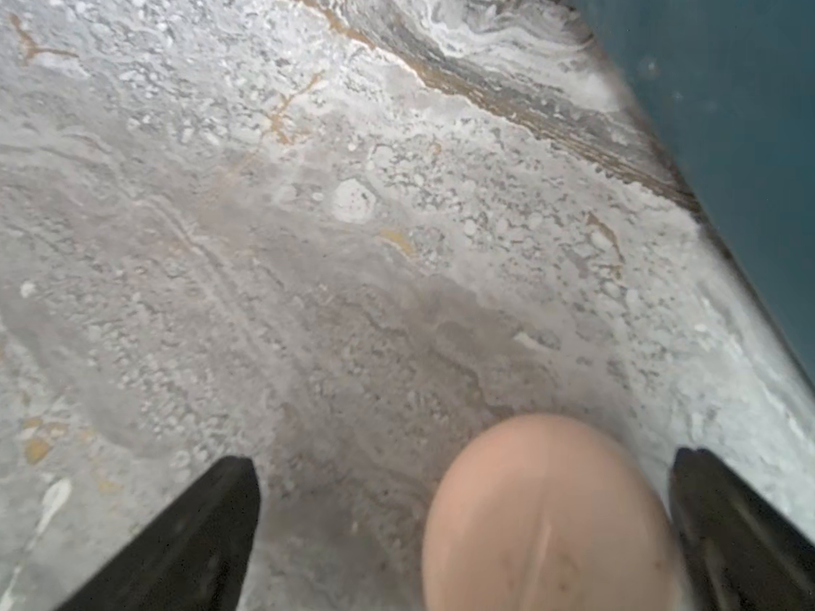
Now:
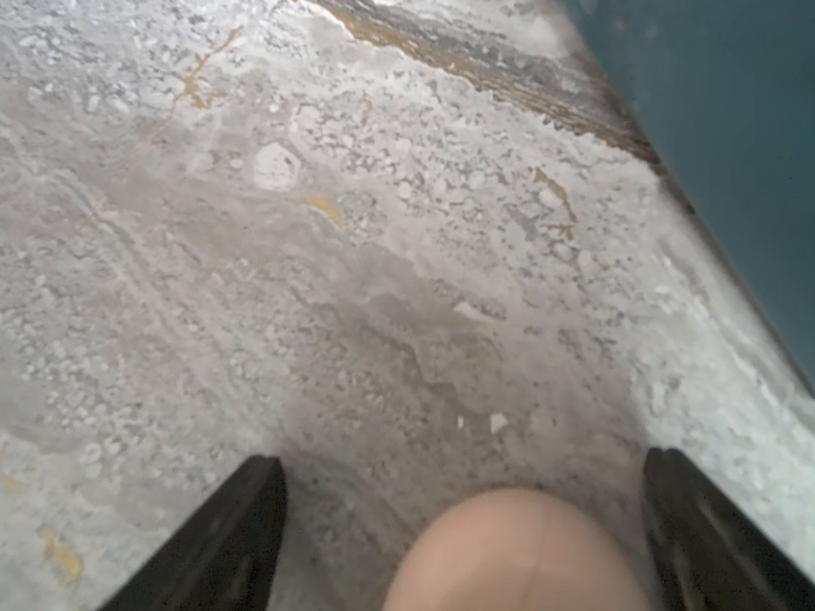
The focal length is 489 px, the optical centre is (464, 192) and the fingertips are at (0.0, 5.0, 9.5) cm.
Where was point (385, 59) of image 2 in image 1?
[453, 107]
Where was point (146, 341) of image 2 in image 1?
[233, 357]
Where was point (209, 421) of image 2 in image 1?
[289, 433]
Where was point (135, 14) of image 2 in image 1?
[227, 55]
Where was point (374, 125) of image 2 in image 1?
[443, 166]
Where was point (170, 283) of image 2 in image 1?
[255, 304]
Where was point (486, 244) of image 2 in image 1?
[542, 280]
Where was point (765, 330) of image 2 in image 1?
[794, 369]
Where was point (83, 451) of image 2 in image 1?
[173, 457]
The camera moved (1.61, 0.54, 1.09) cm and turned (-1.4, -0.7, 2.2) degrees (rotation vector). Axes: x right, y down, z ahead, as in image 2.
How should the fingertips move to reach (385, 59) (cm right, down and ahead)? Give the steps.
Same point in image 1: (453, 107)
Lens distortion: small
Corrected for the turn = (453, 107) rotated by (1.4, 0.7, -2.2) degrees = (455, 95)
Parallax in x = 455 − 385 = 70 px
Pixels from centre = 455 − 464 = -9 px
Depth = (focal length × move right − pixels from centre × move ahead) ÷ parallax = (489 × 1.61 − (-9) × 1.09) ÷ 70 = (787.29 − (-9.81)) ÷ 70 = 797.1 ÷ 70 = 11.4 cm
Right of the camera ≈ -1.8 cm
Down from the camera ≈ -2.9 cm
From the fingertips = (right, down, depth) − fingertips = (-1.8, -2.9, 11.4) − (0.0, 5.0, 9.5) = (-1.8, -7.9, 1.9) cm
Would closing now pinch that exact spot? no
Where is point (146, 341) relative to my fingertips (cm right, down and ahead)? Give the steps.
Same point in image 1: (233, 357)
Lens distortion: small
Corrected for the turn = (233, 357) rotated by (1.4, 0.7, -2.2) degrees = (248, 351)
Parallax in x = 248 − 146 = 102 px
Pixels from centre = 248 − 464 = -216 px
Depth = (focal length × move right − pixels from centre × move ahead) ÷ parallax = (489 × 1.61 − (-216) × 1.09) ÷ 102 = (787.29 − (-235.44)) ÷ 102 = 1022.73 ÷ 102 = 10.0 cm
Right of the camera = (x − centre x) × depth ÷ focal length = (146 − 464) × 10.0 ÷ 489 = -6.5 cm
Down from the camera = (y − centre y) × depth ÷ focal length = (341 − 192) × 10.0 ÷ 489 = 3.0 cm
From the fingertips = (right, down, depth) − fingertips = (-6.5, 3.0, 10.0) − (0.0, 5.0, 9.5) = (-6.5, -2.0, 0.5) cm
Would closing now pinch that exact spot? no
